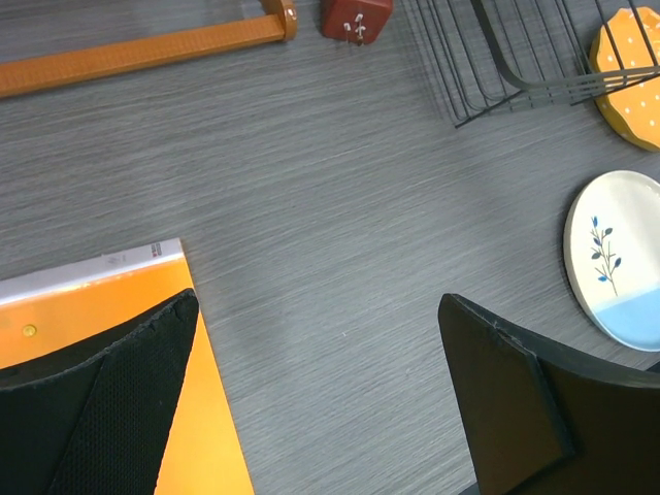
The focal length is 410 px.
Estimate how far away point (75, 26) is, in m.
0.335
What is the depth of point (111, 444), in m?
0.088
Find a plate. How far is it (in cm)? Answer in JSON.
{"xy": [613, 224], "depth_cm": 46.3}
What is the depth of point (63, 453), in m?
0.072
